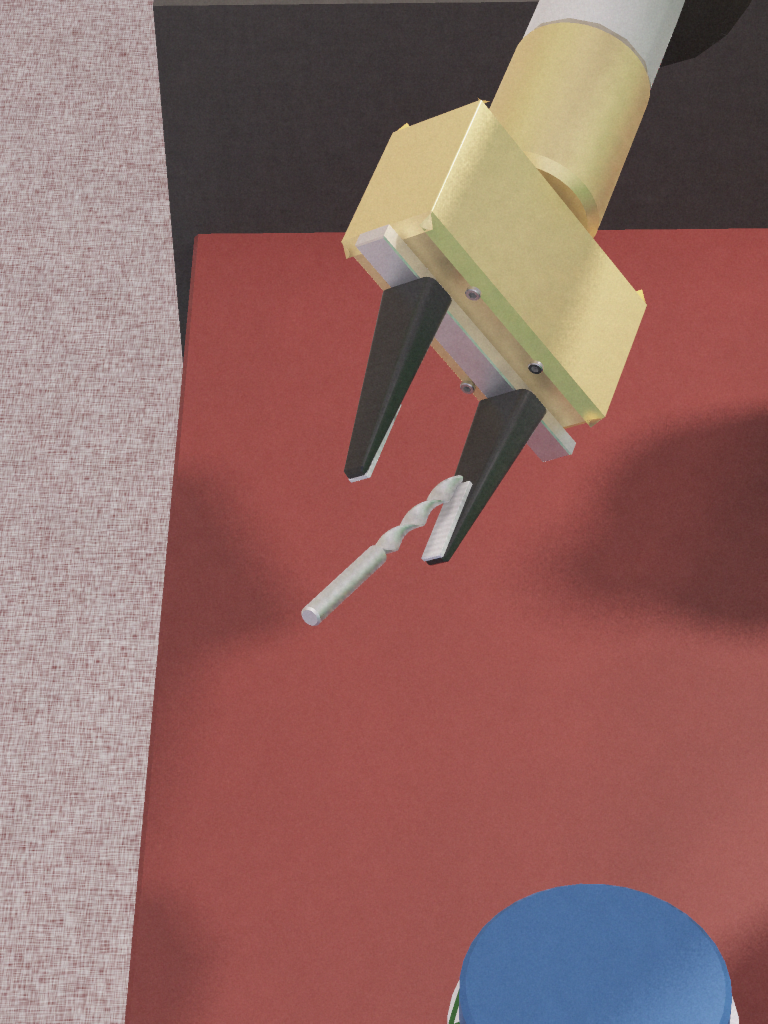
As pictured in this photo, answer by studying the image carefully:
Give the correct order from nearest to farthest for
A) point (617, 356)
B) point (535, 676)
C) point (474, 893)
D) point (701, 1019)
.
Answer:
1. point (701, 1019)
2. point (617, 356)
3. point (474, 893)
4. point (535, 676)

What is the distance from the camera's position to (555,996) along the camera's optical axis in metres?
0.865

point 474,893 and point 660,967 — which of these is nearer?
point 660,967

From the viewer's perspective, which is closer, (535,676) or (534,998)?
(534,998)

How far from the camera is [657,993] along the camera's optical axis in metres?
0.865

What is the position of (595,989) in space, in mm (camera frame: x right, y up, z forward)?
(62, -141, 866)

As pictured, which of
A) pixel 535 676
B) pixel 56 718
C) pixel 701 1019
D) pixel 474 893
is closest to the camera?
pixel 701 1019

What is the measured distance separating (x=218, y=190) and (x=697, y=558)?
0.294 m

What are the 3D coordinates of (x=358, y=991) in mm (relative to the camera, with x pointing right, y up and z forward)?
(-9, -166, 1015)

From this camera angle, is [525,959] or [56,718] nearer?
[525,959]

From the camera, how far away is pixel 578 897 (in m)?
0.892

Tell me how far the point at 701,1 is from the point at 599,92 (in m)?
0.084

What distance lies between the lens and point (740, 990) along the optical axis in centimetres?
101.3

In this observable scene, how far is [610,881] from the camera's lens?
104.9 cm

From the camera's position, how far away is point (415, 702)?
1.115 m

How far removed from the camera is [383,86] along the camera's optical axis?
127.5cm

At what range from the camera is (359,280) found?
130.4 centimetres

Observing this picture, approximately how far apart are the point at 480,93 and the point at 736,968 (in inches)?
17.08

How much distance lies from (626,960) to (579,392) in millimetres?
179

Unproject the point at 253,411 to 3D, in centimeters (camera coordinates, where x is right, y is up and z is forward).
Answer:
(-5.5, 4.2, 124.0)

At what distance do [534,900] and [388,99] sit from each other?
0.491m

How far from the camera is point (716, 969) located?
871 millimetres
